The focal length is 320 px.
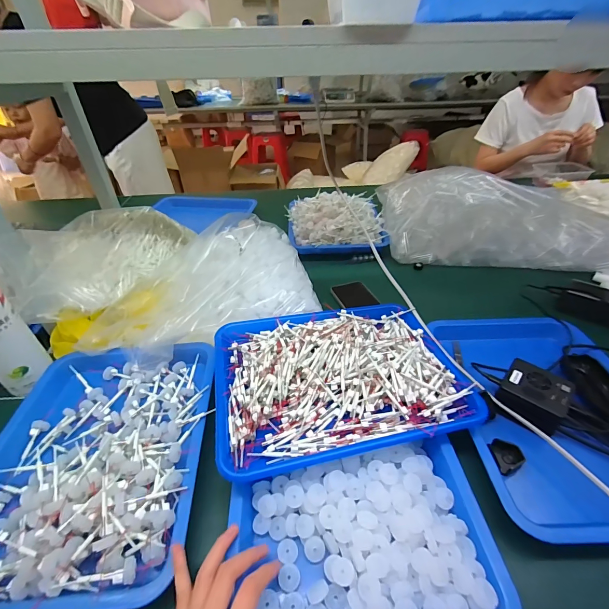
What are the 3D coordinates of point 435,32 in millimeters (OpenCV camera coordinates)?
(151, -314, 369)

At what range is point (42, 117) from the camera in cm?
127.5

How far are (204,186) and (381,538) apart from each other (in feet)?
8.13

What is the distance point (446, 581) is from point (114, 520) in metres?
0.33

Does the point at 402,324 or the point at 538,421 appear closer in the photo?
the point at 538,421

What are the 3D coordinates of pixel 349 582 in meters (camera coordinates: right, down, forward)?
(0.042, 0.260, 0.300)

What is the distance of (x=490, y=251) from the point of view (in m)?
0.76

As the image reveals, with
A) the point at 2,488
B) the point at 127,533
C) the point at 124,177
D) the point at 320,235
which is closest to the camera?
the point at 127,533

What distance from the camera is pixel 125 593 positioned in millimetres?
294

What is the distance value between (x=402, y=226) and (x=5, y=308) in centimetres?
74.2

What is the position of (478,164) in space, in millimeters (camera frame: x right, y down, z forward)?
(695, -560, 1282)

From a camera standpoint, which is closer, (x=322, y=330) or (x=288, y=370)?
(x=288, y=370)

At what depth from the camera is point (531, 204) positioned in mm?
742

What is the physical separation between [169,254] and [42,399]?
31.3 centimetres

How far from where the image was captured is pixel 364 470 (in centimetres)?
37.1

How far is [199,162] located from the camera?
2266mm

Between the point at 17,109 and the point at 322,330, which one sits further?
the point at 17,109

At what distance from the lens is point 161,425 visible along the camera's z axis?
0.43 metres

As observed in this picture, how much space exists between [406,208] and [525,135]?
0.85 meters

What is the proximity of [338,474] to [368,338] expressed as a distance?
0.678 feet

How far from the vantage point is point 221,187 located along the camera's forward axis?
2406 millimetres

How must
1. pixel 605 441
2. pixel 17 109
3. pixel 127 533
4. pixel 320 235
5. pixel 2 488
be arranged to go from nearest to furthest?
1. pixel 127 533
2. pixel 2 488
3. pixel 605 441
4. pixel 320 235
5. pixel 17 109

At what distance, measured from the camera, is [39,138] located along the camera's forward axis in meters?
1.32
